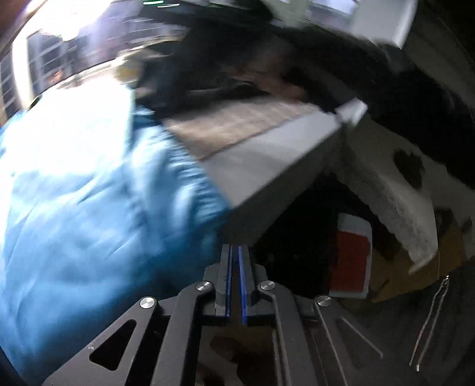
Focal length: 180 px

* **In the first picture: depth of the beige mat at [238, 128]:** 0.220 meters.
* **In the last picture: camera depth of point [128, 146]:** 0.165 meters.
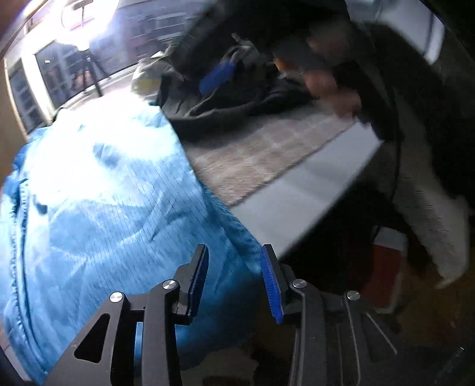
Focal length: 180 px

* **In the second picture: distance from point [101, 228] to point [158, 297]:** 0.133 meters.
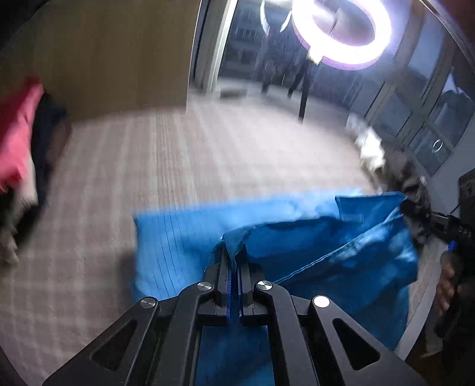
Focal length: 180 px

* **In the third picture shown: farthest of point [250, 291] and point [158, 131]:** Point [158, 131].
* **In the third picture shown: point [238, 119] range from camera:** 0.337 meters.
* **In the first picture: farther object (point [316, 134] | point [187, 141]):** Point [316, 134].
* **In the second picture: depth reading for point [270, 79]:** 0.251 meters.
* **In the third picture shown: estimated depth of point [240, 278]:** 0.084 meters.
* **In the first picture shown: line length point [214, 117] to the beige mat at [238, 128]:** 0.037 meters.
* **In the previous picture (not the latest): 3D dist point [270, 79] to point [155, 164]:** 0.226 meters.
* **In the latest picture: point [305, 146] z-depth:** 0.345 meters.
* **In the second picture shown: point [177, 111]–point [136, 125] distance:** 0.068 meters.
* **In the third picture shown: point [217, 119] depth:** 0.319 meters.
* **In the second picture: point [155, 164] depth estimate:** 0.184 meters.
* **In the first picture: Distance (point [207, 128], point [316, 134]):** 0.173 meters.
